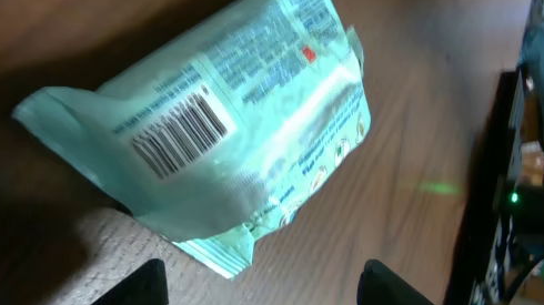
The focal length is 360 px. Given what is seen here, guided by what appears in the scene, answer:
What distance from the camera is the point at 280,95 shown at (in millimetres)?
113

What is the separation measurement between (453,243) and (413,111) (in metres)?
0.175

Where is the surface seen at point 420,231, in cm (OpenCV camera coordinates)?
(11.9, 6.3, 29.3)

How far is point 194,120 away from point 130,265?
5.1 cm

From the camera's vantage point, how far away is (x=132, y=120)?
8.4cm

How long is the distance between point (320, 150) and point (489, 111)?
414mm

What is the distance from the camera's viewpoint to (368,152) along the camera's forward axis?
0.720 feet

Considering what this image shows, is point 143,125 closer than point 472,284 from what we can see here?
Yes

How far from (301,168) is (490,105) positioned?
0.432m

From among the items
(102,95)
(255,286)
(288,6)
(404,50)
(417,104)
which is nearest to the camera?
(102,95)

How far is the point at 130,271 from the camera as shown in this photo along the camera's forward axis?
0.109m

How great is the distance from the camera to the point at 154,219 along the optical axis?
0.096 m

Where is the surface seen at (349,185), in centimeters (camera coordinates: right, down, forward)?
(4.3, 1.9, 20.4)

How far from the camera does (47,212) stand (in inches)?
3.56

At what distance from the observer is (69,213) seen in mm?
94

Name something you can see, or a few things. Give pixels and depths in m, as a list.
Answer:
- pale green packet [234, 97]: 0.101 m
- black barcode [183, 134]: 0.090 m

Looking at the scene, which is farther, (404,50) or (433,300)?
(433,300)

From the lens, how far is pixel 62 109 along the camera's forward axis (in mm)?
81
